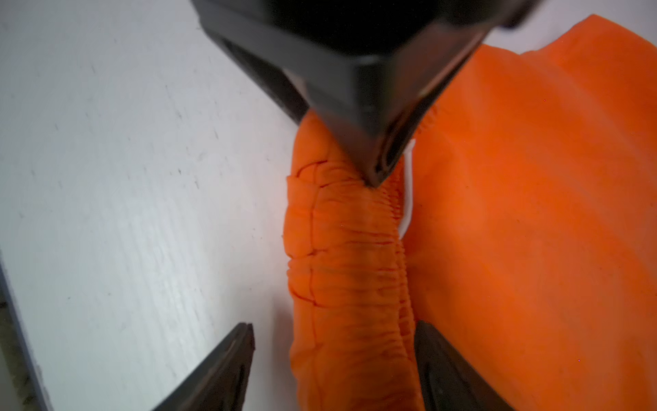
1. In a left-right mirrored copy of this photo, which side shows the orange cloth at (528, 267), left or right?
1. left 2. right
1
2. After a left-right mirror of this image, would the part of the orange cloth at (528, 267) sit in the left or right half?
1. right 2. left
2
